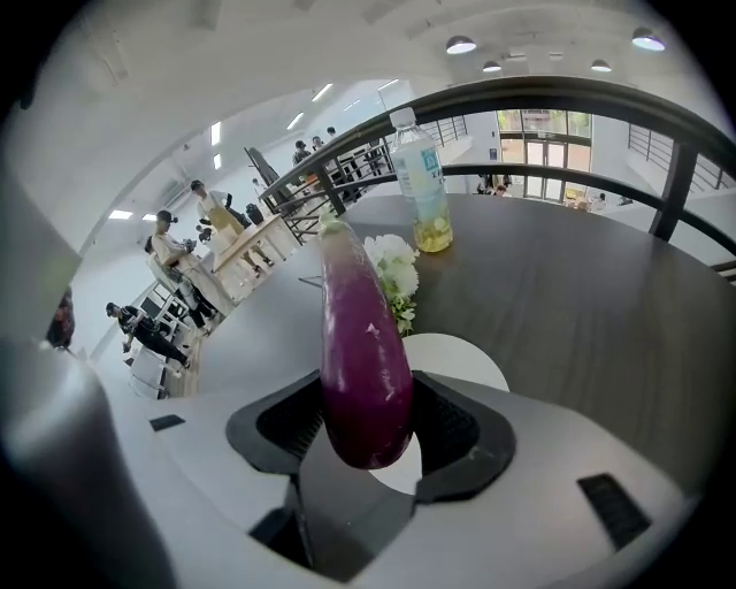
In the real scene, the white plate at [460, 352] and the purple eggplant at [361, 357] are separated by 0.135 meters, point to point.
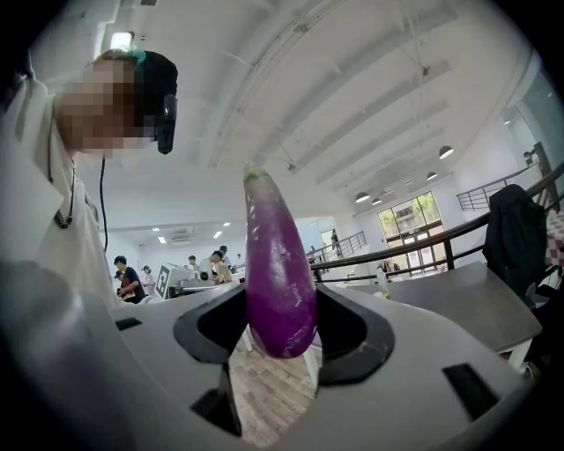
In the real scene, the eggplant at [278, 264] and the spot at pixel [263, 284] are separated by 0.019 meters, point to point.
